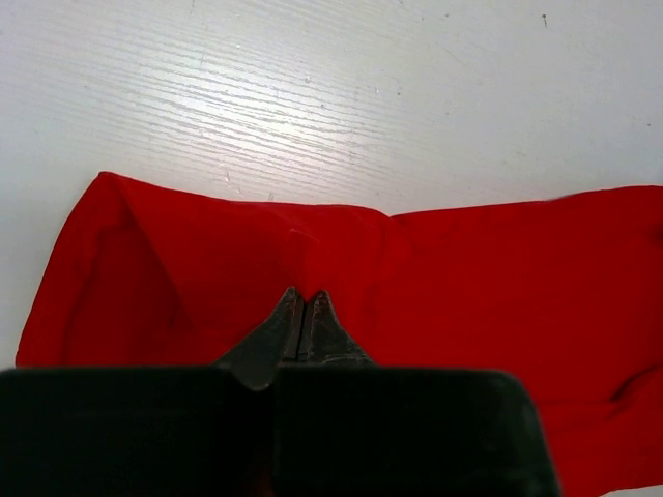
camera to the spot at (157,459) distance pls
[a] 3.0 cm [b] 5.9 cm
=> a
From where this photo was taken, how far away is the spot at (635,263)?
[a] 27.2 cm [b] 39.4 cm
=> b
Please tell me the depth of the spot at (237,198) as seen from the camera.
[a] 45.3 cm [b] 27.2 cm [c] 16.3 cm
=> b
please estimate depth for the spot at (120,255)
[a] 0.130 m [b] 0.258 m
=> b
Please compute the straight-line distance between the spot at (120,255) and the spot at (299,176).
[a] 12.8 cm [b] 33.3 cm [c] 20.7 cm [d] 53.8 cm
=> a
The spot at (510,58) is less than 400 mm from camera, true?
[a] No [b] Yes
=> b
